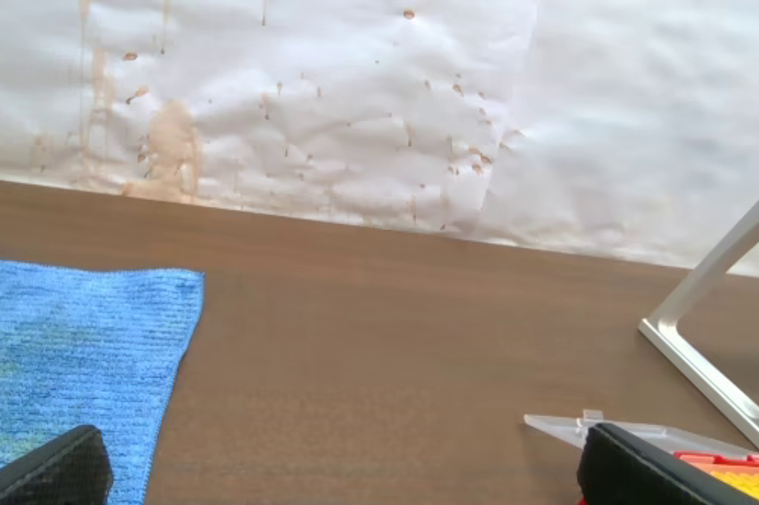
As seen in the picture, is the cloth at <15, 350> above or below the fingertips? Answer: above
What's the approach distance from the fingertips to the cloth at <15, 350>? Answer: approximately 0.192 m
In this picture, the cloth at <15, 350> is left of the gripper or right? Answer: left
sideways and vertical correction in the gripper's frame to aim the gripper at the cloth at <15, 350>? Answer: left 0.232 m and down 0.123 m
